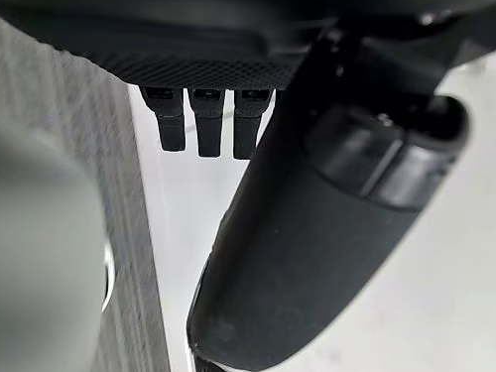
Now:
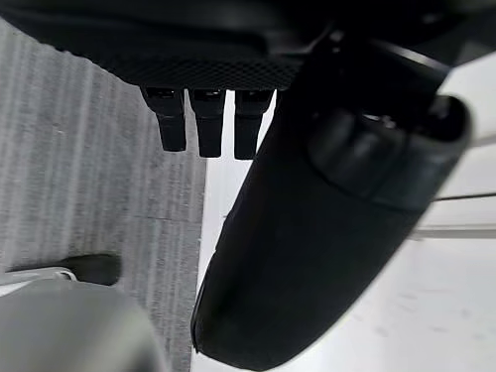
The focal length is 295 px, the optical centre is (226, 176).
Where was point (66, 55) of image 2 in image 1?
out of view
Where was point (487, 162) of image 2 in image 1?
hidden
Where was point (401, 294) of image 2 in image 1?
hidden
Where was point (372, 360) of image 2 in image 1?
hidden
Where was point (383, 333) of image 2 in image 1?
hidden
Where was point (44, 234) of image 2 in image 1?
out of view
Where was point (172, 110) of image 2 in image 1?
on the gripper
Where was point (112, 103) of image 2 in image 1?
out of view
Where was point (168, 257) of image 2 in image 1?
[111, 191]
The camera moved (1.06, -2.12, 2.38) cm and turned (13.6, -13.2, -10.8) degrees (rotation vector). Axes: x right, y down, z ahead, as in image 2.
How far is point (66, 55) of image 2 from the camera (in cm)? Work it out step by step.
Same point in image 1: out of view, so can't triangulate
Depth by eye ≈ 60.5 cm
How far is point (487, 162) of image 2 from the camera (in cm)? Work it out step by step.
Same point in image 1: hidden, so can't triangulate
Depth by eye ≈ 21.3 cm
